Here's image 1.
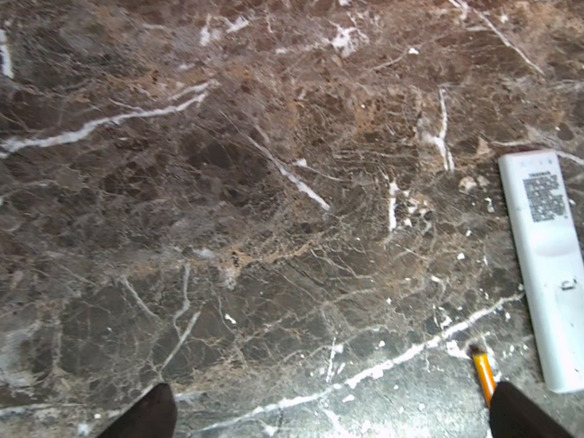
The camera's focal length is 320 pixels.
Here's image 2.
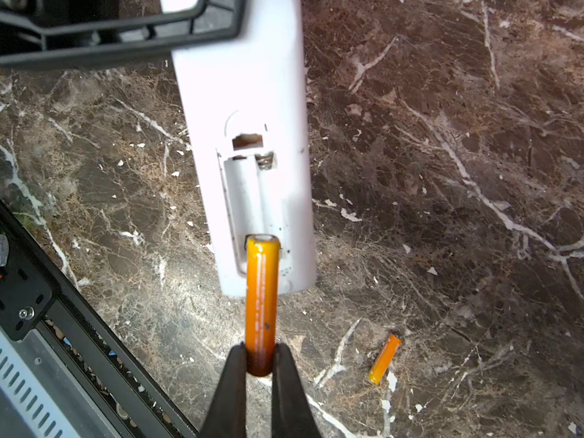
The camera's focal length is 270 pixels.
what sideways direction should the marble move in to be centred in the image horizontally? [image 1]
right
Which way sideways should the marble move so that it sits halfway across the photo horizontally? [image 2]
left
